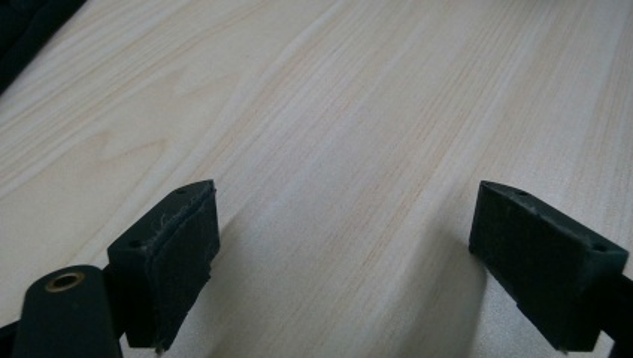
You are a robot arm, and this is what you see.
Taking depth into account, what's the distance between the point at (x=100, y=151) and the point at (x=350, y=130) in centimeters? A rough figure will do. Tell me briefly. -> About 9 cm.
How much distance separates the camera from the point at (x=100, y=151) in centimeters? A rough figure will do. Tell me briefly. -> Its depth is about 12 cm.
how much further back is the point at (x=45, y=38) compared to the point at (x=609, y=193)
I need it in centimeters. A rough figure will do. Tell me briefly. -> Looks like 3 cm.
